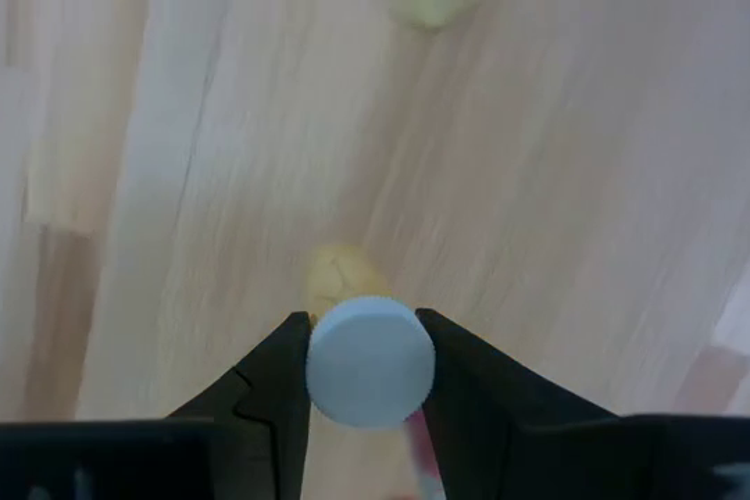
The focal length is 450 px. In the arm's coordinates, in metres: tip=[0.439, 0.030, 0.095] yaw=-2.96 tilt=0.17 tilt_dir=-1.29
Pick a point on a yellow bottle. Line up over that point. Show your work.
Yellow bottle: at (371, 364)
Where the gripper would land: (359, 332)
Gap right in the picture ≈ 0.000 m
Gap up in the picture ≈ 0.001 m
Picture right, in the arm's axes = (cos(yaw), sin(yaw)) = (cos(-2.96), sin(-2.96)) = (-0.984, -0.181)
Picture up, in the arm's axes = (-sin(yaw), cos(yaw)) = (0.181, -0.984)
Move = gap right × picture right + gap up × picture up = 0.000 × (-0.984, -0.181) + 0.001 × (0.181, -0.984) = (0.000, -0.001) m
Target = tip + move = (0.439, 0.030) + (0.000, -0.001) = (0.439, 0.029) m
Distance to move = √(0.000² + (-0.001)²) = 0.001 m
Lined up to begin with (within 0.02 m)? 0.001 < 0.02, so yes
